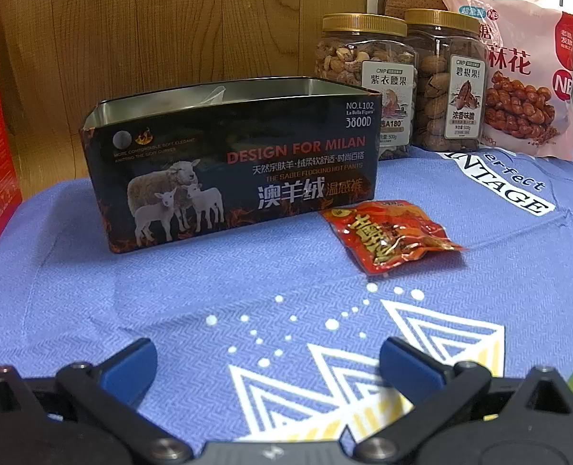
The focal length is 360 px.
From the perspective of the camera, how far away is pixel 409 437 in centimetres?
6.0

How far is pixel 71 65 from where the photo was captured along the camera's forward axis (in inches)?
11.27

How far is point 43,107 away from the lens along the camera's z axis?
0.294m

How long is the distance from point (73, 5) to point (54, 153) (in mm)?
165

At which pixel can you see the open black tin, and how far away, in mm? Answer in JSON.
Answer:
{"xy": [231, 170], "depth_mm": 217}

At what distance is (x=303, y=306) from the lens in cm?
17.0

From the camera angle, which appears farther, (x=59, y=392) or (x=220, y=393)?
(x=220, y=393)

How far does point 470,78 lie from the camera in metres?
0.336

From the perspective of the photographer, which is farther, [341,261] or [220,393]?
[341,261]

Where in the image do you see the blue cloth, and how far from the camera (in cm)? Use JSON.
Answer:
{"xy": [503, 256], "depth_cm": 20.5}

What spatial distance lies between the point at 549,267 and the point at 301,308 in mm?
177

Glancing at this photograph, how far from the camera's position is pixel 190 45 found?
0.327 metres

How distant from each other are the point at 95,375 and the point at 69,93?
0.330 m

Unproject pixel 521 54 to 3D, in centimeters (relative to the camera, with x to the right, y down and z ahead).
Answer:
(29.7, -23.2, 33.5)

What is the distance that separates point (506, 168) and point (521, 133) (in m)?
0.112

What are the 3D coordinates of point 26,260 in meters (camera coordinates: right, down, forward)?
(-0.176, 0.016, 0.194)

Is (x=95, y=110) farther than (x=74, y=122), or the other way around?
(x=74, y=122)

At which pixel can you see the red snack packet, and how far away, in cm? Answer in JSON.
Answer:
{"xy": [388, 237], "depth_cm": 20.6}

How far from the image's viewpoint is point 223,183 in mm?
219

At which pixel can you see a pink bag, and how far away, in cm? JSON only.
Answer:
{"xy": [522, 85], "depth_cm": 35.1}

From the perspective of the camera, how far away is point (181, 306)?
0.167 metres
